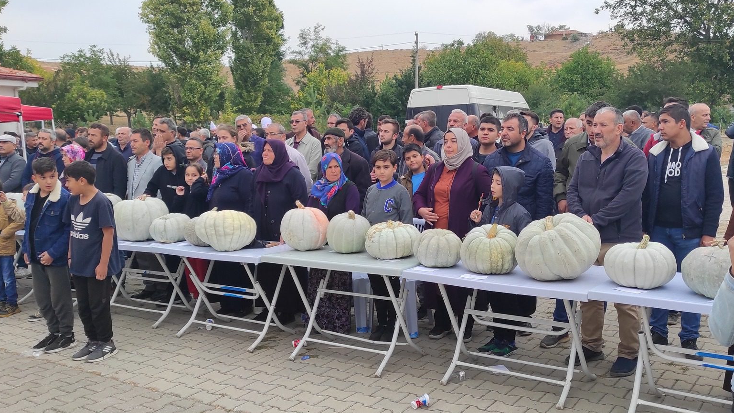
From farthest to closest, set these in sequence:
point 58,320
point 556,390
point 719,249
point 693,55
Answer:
point 693,55 → point 58,320 → point 556,390 → point 719,249

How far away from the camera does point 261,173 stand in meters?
6.08

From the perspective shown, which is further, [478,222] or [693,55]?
[693,55]

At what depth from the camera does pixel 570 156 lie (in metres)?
6.08

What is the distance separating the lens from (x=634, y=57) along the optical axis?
72714 millimetres

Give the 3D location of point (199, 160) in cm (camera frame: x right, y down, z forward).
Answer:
(-189, -51, 678)

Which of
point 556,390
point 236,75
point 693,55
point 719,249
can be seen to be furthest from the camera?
point 236,75

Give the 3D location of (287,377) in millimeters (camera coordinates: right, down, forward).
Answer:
(-646, 1396, 4877)

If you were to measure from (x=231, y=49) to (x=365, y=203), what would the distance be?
1352 inches

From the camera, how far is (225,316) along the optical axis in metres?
6.10

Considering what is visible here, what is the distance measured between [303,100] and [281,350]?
106ft

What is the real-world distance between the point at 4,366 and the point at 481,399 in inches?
165

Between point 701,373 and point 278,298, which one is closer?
point 701,373

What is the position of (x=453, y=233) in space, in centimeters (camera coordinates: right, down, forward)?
(70, 21, 481)

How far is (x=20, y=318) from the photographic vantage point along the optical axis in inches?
271

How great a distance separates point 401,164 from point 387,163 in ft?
5.52

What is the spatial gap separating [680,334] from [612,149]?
166 cm

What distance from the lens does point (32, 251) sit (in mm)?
5774

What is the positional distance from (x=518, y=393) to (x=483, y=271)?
970mm

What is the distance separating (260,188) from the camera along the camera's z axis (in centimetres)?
616

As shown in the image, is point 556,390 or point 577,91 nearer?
point 556,390

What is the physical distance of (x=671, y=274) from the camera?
379 centimetres

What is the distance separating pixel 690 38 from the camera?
27694 millimetres
